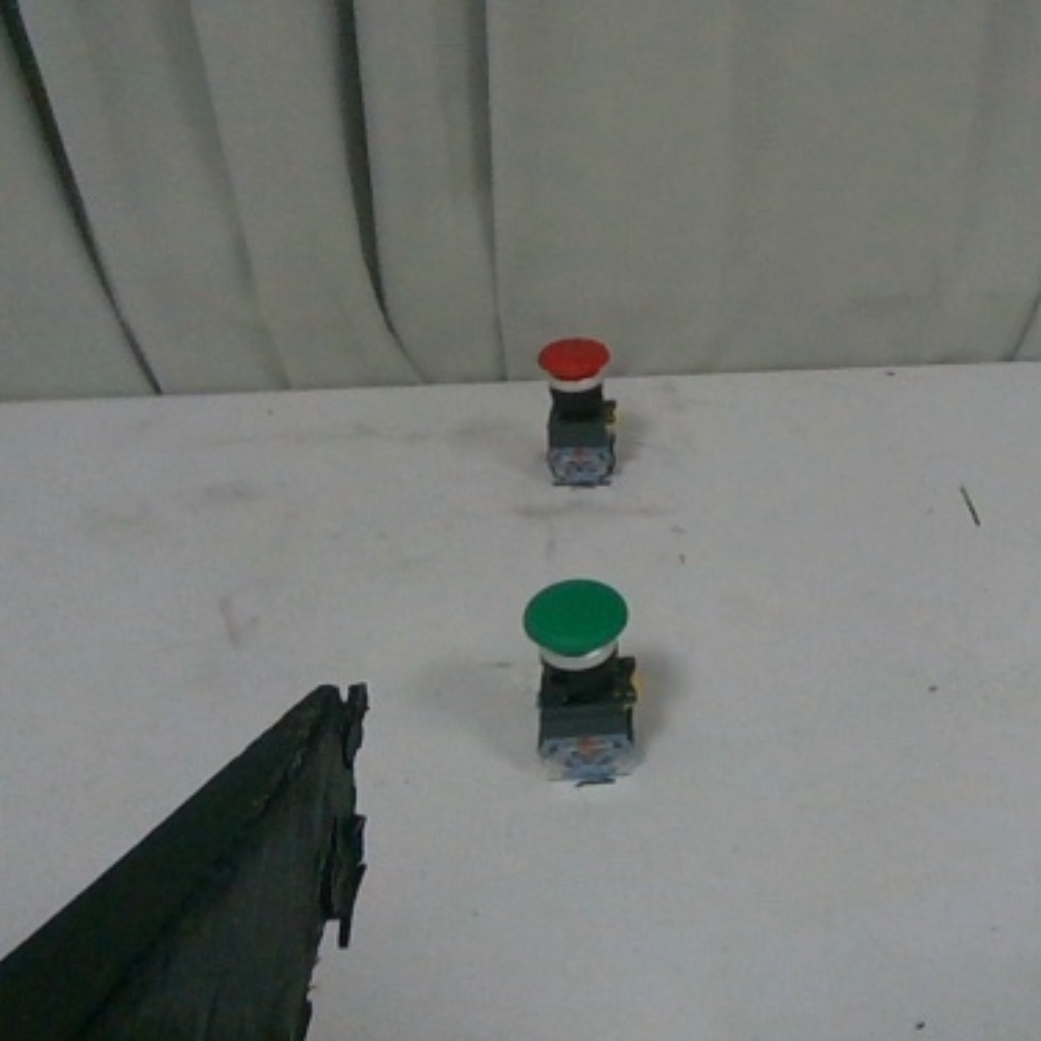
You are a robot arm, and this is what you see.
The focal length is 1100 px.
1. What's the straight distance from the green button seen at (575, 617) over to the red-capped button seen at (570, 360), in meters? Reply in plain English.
Straight-line distance, the green button seen at (575, 617) to the red-capped button seen at (570, 360): 0.214 meters.
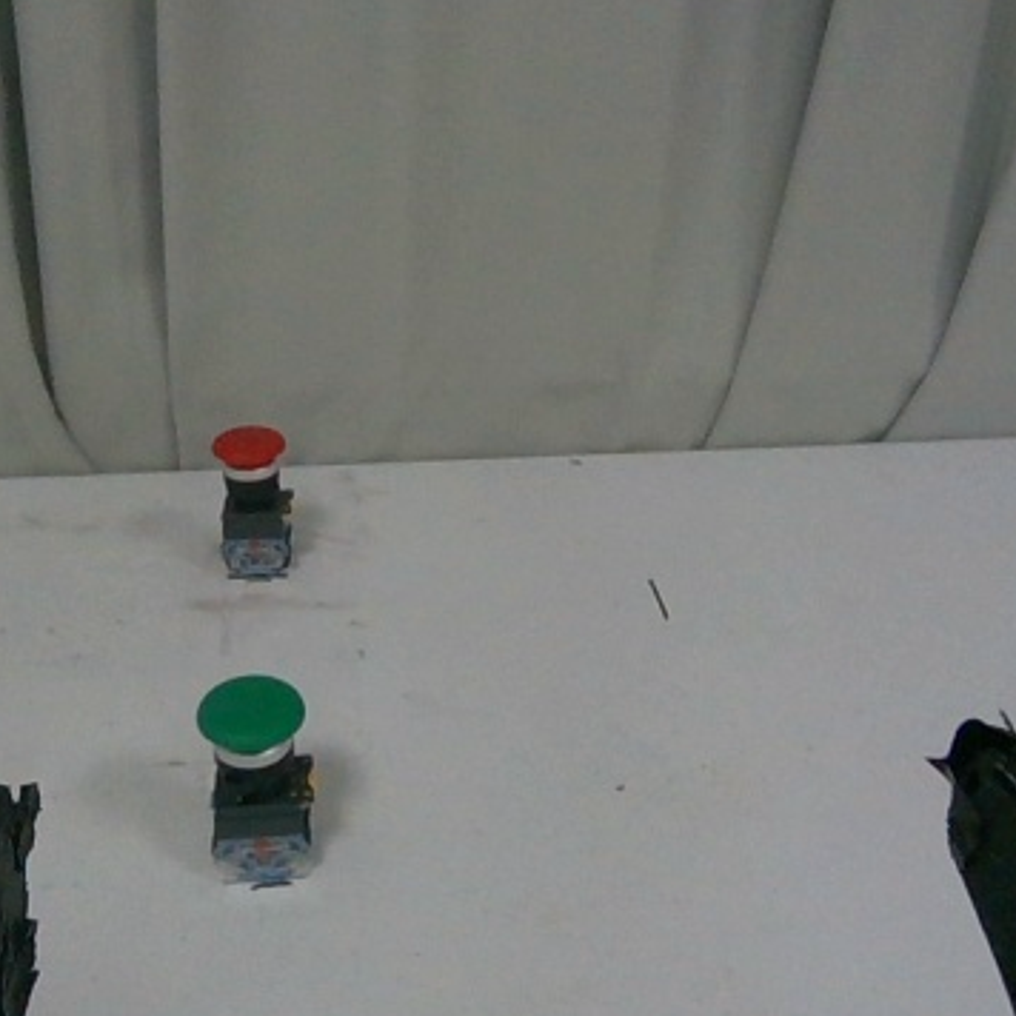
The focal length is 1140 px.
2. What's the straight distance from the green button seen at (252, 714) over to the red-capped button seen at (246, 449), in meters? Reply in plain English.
Straight-line distance, the green button seen at (252, 714) to the red-capped button seen at (246, 449): 0.213 meters.
